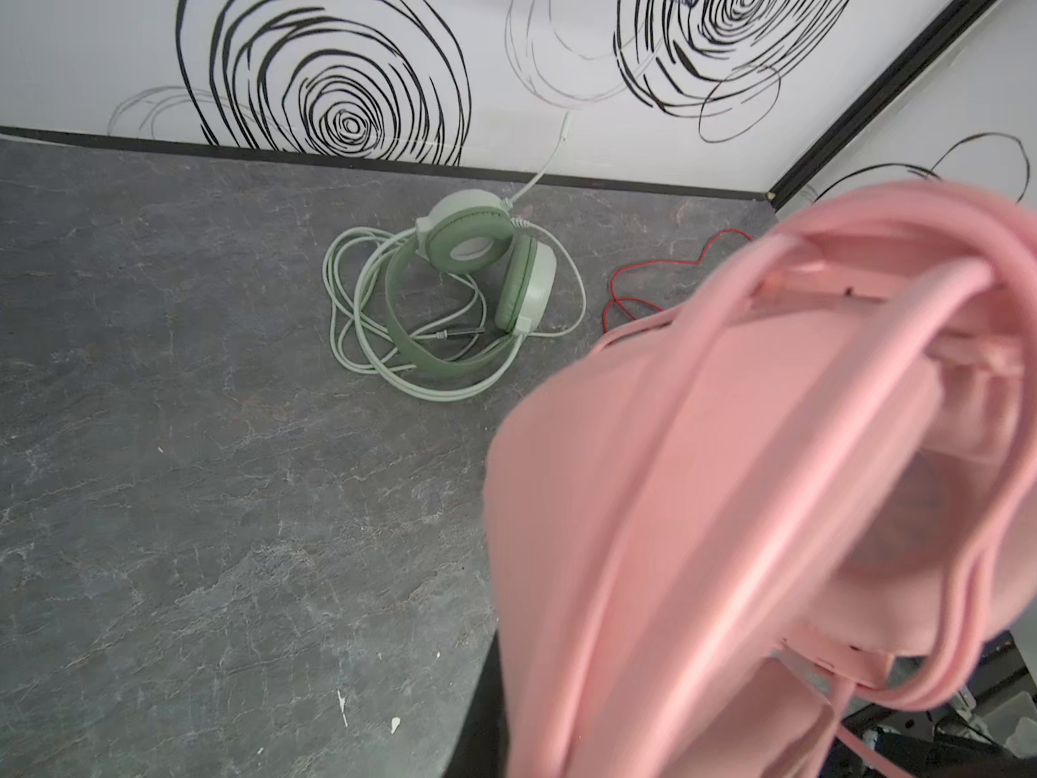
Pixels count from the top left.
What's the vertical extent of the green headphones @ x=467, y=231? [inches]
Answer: around 4.0 in
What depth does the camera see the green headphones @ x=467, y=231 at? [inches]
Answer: around 18.0 in
